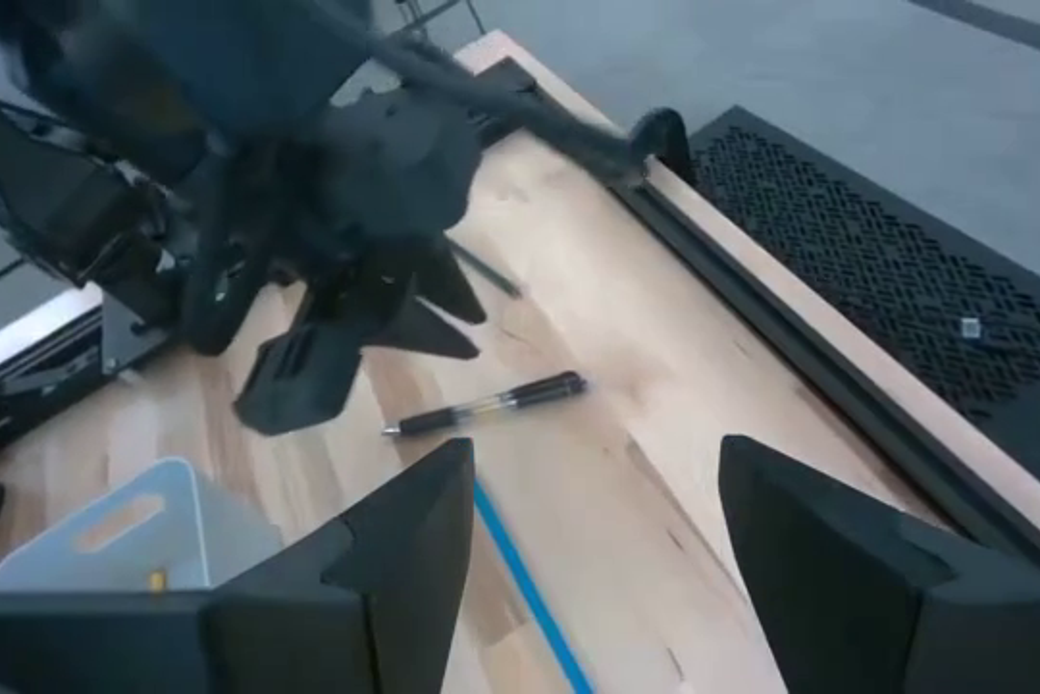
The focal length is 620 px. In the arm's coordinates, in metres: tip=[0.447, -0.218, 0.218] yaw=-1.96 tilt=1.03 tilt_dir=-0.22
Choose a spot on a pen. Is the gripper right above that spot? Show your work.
Pen: pixel (559, 386)
Spot straight below the gripper: (699, 676)
Gap right in the image ~ -0.060 m
Gap up in the image ~ 0.165 m
Image right, in the arm's axes = (cos(yaw), sin(yaw)) = (cos(-1.96), sin(-1.96)) = (-0.379, -0.925)
Image up, in the arm's axes = (-sin(yaw), cos(yaw)) = (0.925, -0.379)
Move = gap right * image right + gap up * image up = -0.060 * (-0.379, -0.925) + 0.165 * (0.925, -0.379) = (0.175, -0.007) m
Target = tip + move = (0.447, -0.218) + (0.175, -0.007) = (0.622, -0.225) m
Distance to move = sqrt(0.175**2 + (-0.007)**2) = 0.175 m
Lined up (within 0.02 m)? 0.175 >= 0.02, so no
